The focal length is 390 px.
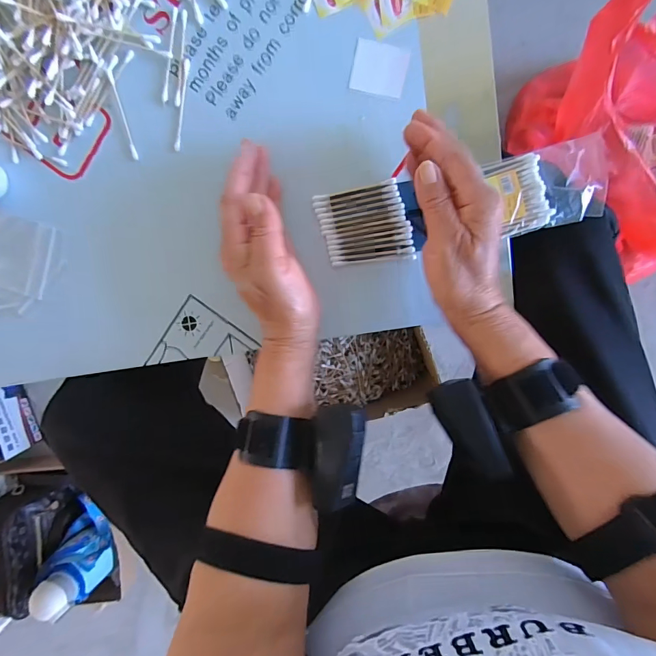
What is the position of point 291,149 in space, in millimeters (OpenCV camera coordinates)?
(-31, -152, 334)

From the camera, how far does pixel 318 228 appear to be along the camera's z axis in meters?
0.343

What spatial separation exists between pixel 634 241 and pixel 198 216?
0.676m

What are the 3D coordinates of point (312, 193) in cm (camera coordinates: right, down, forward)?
(-1.3, -11.7, 33.8)

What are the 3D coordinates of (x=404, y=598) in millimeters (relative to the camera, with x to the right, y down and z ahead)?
(53, 190, 274)

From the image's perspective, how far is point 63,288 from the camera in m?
0.360

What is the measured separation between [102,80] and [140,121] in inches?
1.69

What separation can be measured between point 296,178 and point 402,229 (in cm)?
10.2

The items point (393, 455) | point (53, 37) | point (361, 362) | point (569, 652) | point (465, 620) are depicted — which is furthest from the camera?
point (393, 455)

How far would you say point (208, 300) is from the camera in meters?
0.360

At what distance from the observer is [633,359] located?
31.7 centimetres

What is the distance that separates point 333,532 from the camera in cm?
38.8

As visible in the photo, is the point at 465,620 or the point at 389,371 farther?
the point at 389,371

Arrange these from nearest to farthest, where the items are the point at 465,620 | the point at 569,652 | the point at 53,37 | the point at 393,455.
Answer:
the point at 569,652
the point at 465,620
the point at 53,37
the point at 393,455

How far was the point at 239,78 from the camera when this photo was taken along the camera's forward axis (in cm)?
33.0

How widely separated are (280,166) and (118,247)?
0.533ft

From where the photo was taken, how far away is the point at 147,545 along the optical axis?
0.347m

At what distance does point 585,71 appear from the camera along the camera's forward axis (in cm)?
52.6

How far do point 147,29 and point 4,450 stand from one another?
33.14 inches

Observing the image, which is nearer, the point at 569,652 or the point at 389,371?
the point at 569,652

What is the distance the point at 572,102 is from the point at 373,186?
0.442 m

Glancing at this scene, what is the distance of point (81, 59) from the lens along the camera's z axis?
0.325 meters
